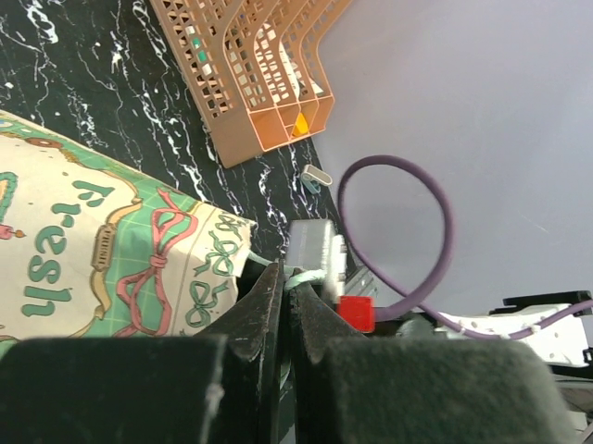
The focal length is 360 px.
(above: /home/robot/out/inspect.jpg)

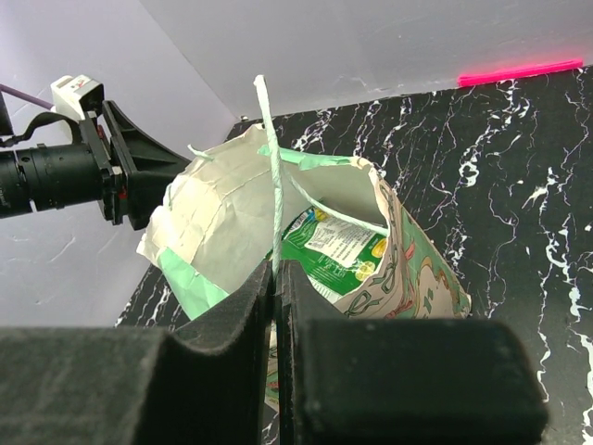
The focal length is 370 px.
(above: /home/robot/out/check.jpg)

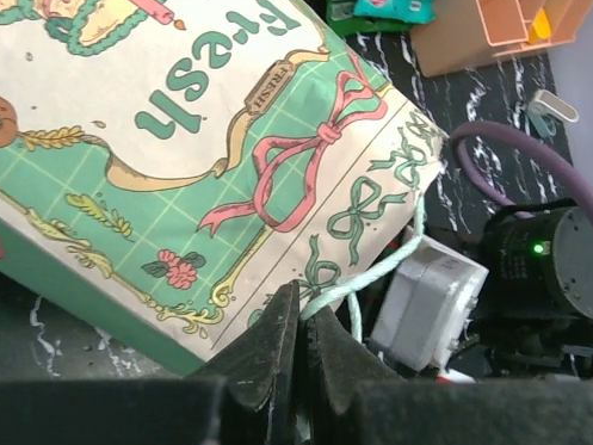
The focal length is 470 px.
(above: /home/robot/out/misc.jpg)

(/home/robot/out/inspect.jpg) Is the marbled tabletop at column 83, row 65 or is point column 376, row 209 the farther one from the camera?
point column 376, row 209
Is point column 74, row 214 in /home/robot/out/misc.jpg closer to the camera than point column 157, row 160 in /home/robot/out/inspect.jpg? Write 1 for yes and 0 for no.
1
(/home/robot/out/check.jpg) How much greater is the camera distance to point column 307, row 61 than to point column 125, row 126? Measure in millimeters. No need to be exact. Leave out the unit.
333
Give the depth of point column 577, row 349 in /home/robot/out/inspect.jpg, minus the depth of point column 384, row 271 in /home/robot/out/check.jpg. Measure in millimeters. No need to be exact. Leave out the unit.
167
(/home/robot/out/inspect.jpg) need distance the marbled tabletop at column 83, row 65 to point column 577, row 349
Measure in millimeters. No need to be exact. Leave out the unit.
647
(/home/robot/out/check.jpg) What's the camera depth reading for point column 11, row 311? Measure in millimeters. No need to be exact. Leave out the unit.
586
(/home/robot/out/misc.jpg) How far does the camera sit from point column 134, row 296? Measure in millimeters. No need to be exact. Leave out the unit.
193
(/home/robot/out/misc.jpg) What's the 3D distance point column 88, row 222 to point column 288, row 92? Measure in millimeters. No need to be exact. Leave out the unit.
95
